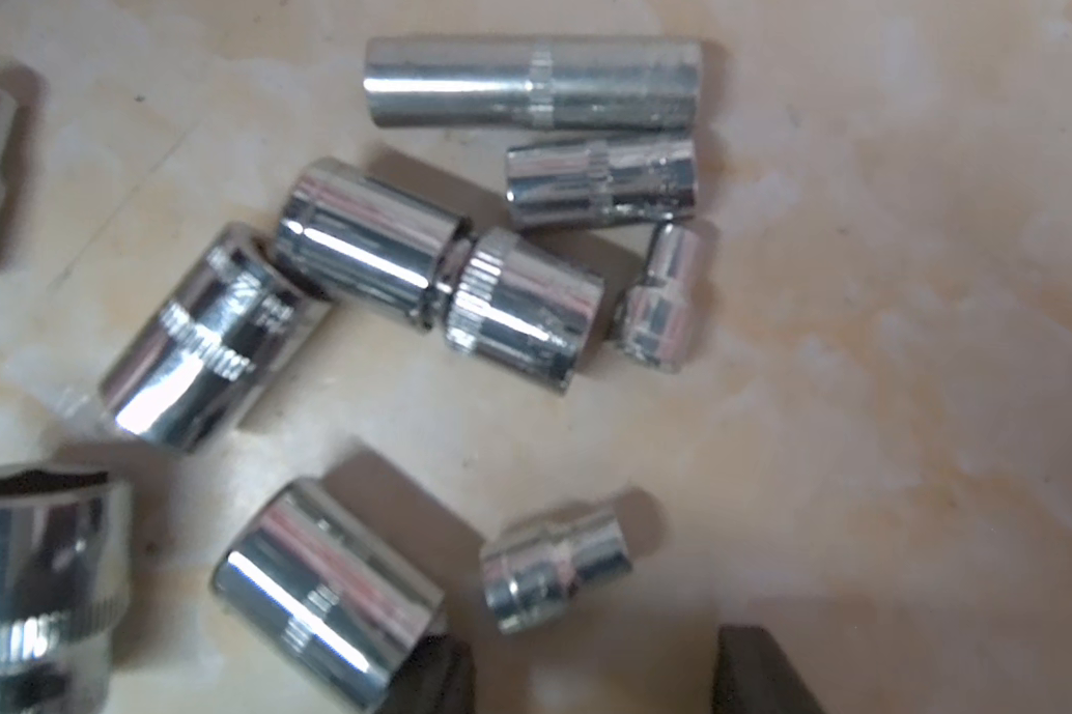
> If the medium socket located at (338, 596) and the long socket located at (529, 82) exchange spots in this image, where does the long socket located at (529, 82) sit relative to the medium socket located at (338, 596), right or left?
left
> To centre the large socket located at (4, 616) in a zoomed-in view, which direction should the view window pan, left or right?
left
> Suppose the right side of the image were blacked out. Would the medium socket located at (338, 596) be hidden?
no
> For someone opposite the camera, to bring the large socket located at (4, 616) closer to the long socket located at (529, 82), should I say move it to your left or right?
left
